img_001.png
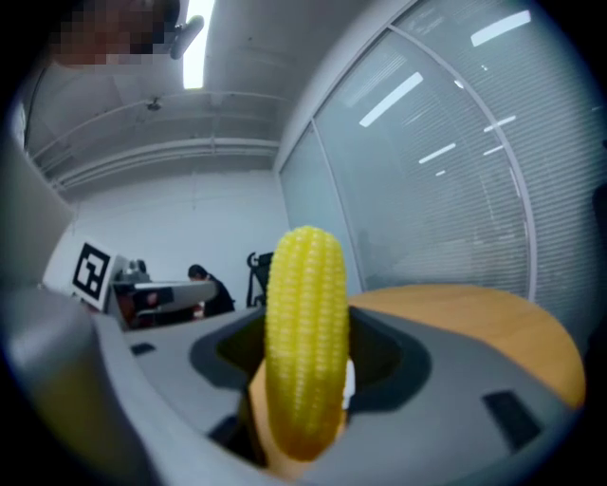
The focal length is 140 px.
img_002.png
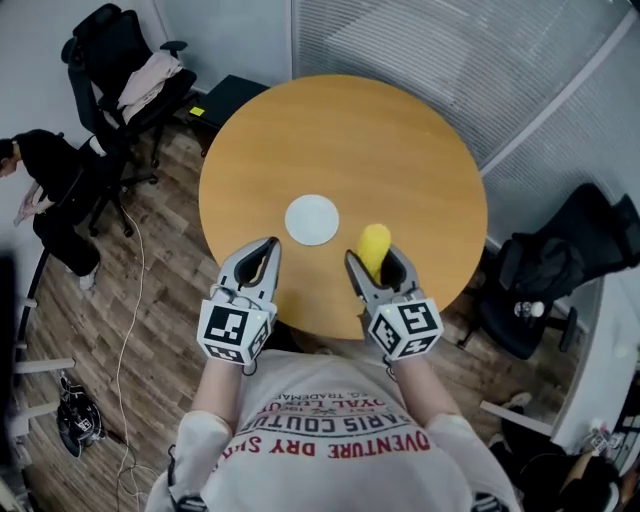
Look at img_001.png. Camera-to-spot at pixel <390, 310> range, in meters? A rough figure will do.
0.5 metres
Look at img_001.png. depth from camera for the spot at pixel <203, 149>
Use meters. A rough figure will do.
1.5 metres
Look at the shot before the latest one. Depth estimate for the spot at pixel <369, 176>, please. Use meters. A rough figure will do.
0.9 metres
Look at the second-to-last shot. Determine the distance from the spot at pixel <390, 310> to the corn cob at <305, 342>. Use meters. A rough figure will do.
0.6 metres
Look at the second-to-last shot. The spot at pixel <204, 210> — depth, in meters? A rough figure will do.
1.8 metres
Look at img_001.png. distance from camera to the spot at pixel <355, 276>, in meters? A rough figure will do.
1.2 metres
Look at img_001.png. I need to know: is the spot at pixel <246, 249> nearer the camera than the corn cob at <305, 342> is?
No
